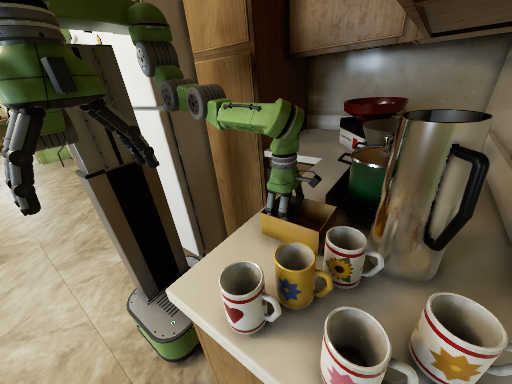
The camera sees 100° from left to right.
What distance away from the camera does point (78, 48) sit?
715 millimetres

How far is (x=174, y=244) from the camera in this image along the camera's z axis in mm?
1208

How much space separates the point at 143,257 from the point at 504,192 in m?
1.369

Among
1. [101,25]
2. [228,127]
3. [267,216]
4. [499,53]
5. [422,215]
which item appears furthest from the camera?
[499,53]

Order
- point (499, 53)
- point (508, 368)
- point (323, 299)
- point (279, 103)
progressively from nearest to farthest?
point (508, 368), point (323, 299), point (279, 103), point (499, 53)

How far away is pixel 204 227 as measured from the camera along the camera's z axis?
5.440 feet

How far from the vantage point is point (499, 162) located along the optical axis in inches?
26.14

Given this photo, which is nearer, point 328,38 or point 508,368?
point 508,368

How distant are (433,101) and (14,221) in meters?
4.218

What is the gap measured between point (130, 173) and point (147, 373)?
1014mm

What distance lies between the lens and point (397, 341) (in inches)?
13.02

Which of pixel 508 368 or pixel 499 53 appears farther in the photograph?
pixel 499 53

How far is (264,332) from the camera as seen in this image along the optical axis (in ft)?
1.179

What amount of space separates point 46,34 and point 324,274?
0.454 metres

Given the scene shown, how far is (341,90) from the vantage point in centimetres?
140.6

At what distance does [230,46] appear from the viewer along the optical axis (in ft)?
3.531

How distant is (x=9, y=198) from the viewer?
3.210m

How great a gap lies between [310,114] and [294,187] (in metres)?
1.265

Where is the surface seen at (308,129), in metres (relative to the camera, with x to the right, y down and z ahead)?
(0.395, -0.470, 1.608)

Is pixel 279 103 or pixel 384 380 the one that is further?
pixel 279 103

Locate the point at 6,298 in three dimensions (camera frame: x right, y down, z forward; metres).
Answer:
(-1.842, 0.786, 1.579)

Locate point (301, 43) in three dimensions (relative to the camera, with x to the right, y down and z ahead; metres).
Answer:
(0.243, -0.794, 1.143)

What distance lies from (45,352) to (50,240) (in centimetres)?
136.9
